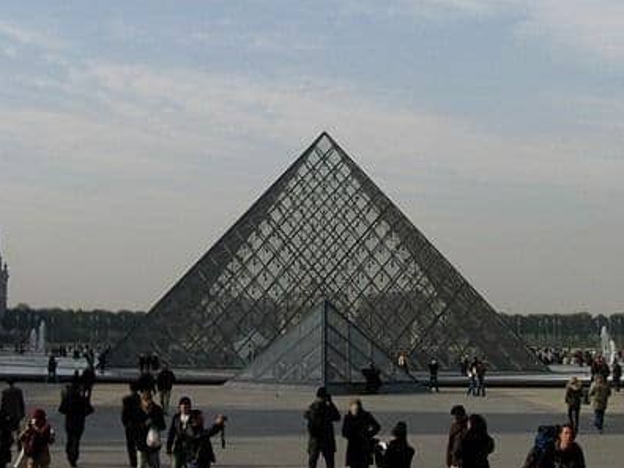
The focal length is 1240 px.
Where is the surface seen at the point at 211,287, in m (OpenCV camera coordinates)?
(-2.96, 1.59, 36.62)

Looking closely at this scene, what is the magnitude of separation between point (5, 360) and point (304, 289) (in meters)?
24.4

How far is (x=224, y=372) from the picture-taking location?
3647 centimetres

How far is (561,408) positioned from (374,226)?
16.0m

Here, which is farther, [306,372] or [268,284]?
[268,284]

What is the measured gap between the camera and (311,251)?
3809cm

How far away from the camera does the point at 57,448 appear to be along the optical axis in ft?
46.8

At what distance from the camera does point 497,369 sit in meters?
37.0

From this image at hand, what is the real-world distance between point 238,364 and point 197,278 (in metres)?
2.82

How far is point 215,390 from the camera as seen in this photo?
28445 millimetres

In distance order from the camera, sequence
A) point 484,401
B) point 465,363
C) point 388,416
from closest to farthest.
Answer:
1. point 388,416
2. point 484,401
3. point 465,363

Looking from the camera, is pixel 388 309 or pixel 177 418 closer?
pixel 177 418

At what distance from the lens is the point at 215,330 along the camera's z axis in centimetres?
3631

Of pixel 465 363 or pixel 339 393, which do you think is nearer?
pixel 339 393

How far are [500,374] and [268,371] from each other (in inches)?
429

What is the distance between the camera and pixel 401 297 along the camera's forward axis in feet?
122

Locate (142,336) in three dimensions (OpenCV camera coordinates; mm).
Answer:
(-4985, 3012, 36426)

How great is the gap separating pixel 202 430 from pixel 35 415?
4.84 ft

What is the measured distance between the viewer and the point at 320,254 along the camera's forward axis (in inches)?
1500

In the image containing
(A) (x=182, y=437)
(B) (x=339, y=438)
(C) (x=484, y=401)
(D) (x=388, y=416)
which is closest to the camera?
(A) (x=182, y=437)

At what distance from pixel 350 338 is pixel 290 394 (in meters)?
2.40

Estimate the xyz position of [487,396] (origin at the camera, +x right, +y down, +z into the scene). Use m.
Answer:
(3.84, 3.55, 27.17)

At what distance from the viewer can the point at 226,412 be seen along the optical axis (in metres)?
20.9
